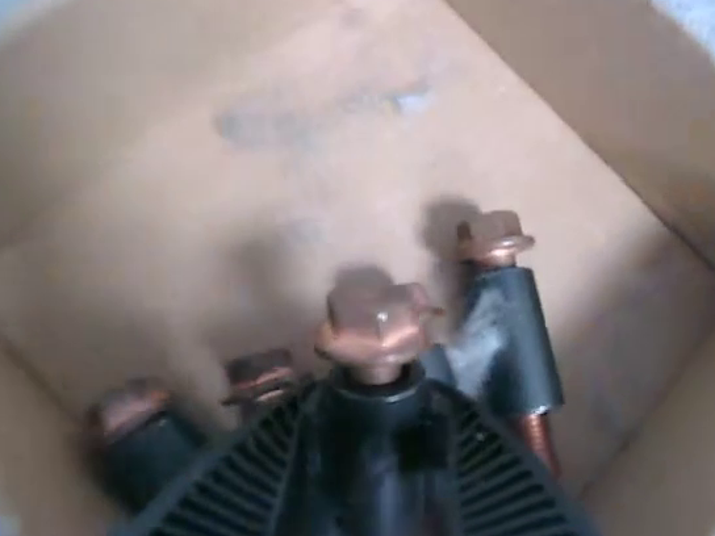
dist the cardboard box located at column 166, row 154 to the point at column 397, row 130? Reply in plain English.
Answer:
Going straight from the cardboard box located at column 166, row 154 to the point at column 397, row 130 covers 64 mm.
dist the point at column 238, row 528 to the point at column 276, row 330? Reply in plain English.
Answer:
Going straight from the point at column 238, row 528 to the point at column 276, row 330 covers 75 mm.
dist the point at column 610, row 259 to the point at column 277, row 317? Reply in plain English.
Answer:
Going straight from the point at column 610, row 259 to the point at column 277, row 317 covers 96 mm.
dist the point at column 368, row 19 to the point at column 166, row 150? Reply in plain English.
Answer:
Going straight from the point at column 368, row 19 to the point at column 166, row 150 covers 71 mm.
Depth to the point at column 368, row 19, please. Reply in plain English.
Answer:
The point at column 368, row 19 sits 180 mm from the camera.
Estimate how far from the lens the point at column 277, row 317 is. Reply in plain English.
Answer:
From where the picture was taken, the point at column 277, row 317 is about 157 mm away.
